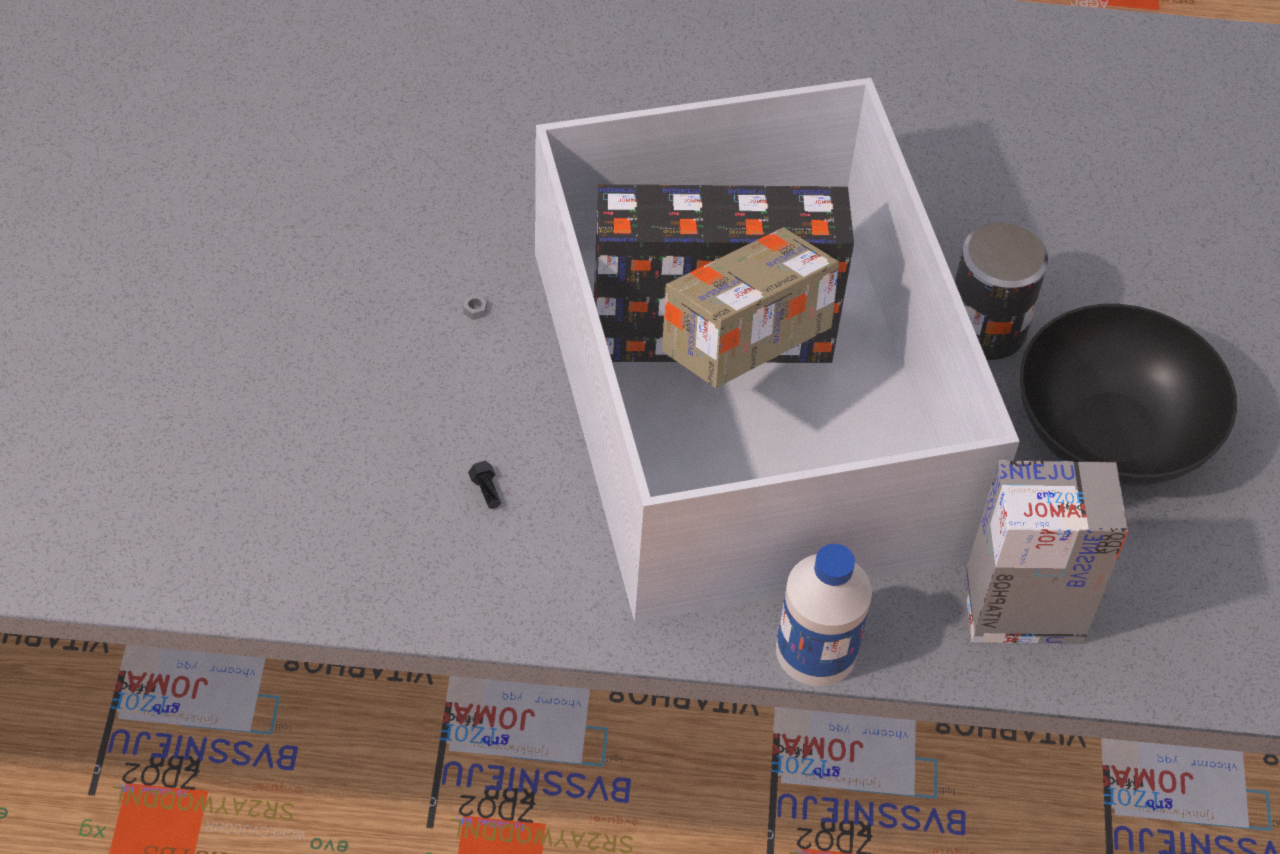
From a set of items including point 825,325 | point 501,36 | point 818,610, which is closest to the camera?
point 818,610

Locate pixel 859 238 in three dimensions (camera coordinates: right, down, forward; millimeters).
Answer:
(202, -173, 2043)

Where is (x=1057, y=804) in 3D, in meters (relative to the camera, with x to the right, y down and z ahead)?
(0.466, 0.422, 2.483)

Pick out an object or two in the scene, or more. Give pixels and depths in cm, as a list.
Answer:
- nut (475, 302): 199.5 cm

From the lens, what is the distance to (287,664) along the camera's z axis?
2.546 meters

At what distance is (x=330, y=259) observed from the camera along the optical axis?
6.638 ft

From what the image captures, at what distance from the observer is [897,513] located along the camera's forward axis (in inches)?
69.68

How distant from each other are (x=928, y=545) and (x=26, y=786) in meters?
1.141

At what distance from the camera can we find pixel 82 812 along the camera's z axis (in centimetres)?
242.7

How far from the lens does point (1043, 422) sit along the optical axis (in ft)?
6.322

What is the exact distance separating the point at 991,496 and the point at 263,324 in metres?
0.670

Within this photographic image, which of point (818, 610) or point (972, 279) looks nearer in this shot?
point (818, 610)

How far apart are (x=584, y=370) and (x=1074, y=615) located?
44.8cm

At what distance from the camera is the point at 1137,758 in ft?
8.270

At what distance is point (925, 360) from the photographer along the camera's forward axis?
190.6 cm

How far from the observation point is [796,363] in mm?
1972

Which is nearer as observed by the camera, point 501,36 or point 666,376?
point 666,376

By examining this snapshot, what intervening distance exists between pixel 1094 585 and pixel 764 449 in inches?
12.61
